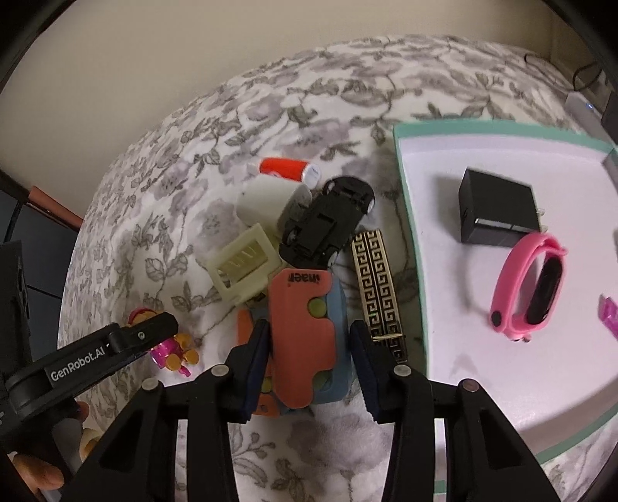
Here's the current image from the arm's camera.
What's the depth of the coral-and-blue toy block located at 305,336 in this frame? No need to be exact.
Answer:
11 cm
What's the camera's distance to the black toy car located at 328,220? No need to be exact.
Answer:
14 cm
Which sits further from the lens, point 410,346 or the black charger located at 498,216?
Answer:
point 410,346
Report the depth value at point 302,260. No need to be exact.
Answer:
14 cm
